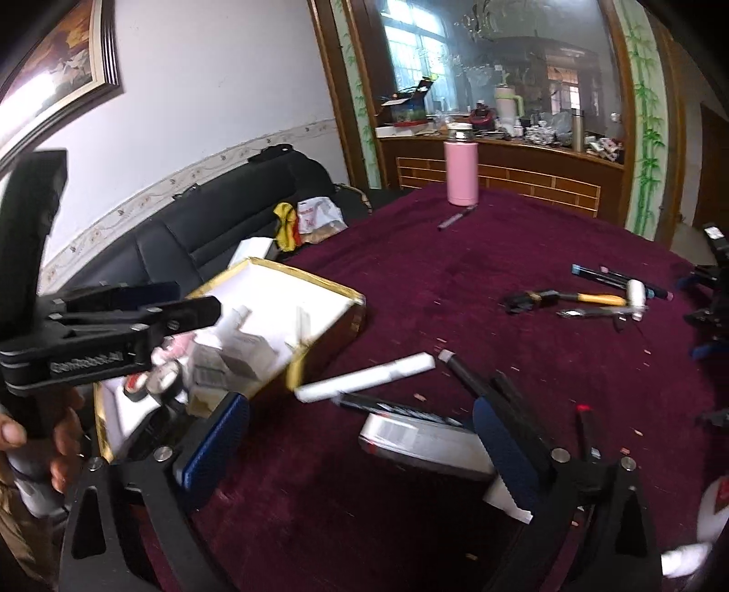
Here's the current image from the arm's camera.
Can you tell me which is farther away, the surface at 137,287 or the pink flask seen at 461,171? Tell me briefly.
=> My answer is the pink flask seen at 461,171.
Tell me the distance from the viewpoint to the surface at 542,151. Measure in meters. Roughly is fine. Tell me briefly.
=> Approximately 0.77 m.
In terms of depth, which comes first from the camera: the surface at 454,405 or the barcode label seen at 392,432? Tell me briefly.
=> Looks like the barcode label seen at 392,432.
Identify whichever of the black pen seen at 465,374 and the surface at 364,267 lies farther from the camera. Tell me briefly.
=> The surface at 364,267 sits farther back.
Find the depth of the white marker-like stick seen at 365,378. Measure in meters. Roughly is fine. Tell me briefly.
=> Depth: 0.25 m.
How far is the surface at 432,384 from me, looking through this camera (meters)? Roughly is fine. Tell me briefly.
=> About 0.24 m.
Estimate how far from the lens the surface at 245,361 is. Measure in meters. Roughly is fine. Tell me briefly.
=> Maybe 0.25 m.
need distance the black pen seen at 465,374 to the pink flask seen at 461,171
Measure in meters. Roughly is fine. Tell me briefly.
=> Somewhere around 0.45 m.
